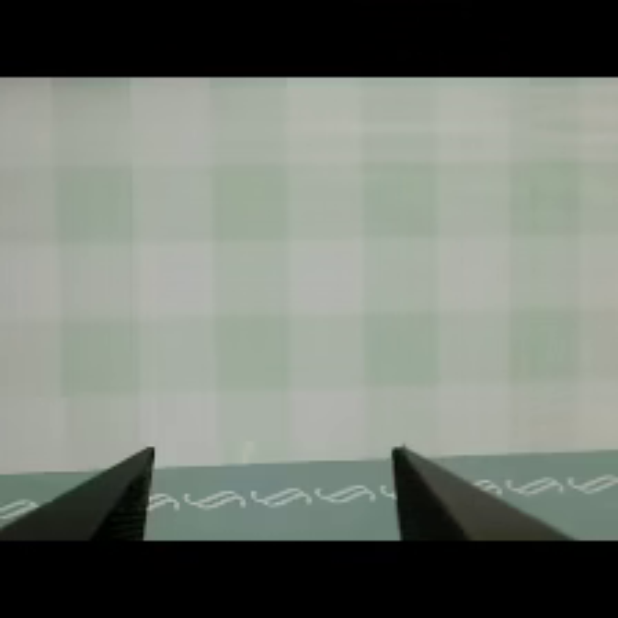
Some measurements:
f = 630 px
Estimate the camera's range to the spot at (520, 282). 34.9 cm
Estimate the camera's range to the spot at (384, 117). 34.0 cm
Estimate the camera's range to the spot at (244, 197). 33.7 cm
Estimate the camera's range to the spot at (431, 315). 34.6 cm
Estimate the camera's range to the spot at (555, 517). 35.6 cm
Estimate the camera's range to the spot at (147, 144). 33.1 cm
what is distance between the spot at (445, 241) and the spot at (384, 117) 7.4 cm
